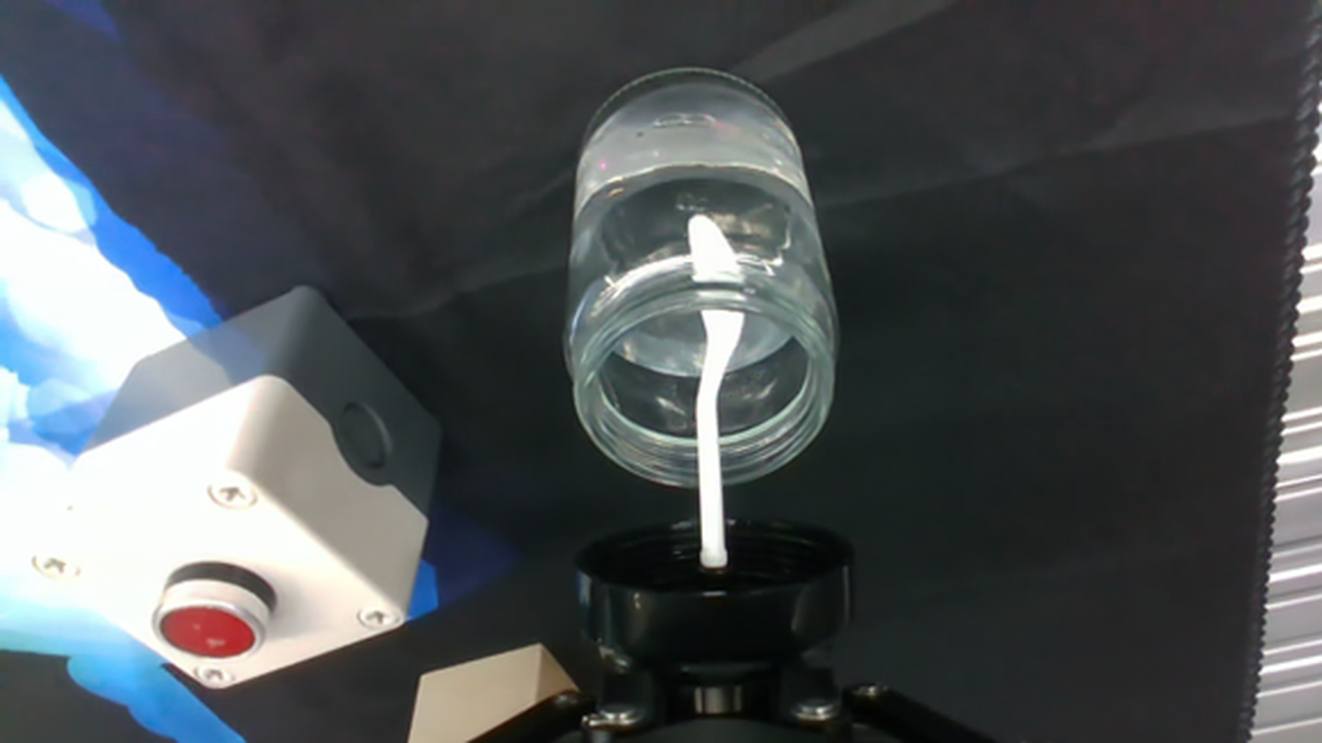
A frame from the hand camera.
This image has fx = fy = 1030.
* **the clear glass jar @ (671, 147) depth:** 253 mm
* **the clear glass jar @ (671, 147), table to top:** 95 mm
